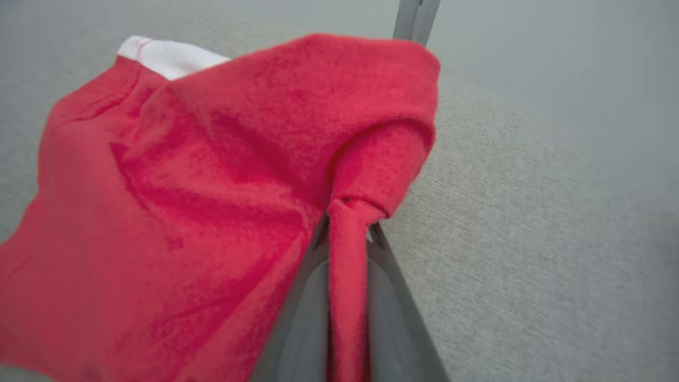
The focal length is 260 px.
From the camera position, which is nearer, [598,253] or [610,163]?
[598,253]

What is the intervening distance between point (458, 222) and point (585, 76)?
0.513 metres

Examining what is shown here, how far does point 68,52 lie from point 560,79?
0.710 m

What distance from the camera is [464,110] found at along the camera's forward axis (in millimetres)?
235

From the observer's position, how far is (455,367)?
11.2 cm

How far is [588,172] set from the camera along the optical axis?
19.9 centimetres

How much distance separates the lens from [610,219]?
0.171 m

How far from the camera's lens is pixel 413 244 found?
144mm

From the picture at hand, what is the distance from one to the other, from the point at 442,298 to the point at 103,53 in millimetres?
350

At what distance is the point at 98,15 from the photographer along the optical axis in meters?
0.297

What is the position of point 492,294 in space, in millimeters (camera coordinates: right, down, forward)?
(78, 54, 132)

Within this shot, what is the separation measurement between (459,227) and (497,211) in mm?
32

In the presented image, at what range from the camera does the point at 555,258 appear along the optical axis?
148 mm

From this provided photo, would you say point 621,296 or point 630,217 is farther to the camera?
point 630,217

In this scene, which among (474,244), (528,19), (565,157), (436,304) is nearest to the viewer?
(436,304)

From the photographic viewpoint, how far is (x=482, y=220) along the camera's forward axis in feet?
0.519

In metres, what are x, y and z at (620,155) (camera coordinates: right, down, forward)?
(0.253, -0.031, 0.224)

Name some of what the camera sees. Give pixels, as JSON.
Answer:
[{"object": "red cloth", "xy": [212, 175]}]
